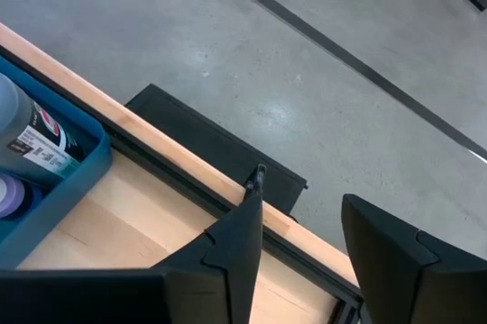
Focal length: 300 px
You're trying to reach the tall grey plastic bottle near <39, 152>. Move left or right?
left
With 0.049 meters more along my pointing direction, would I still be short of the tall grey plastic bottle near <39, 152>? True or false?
true
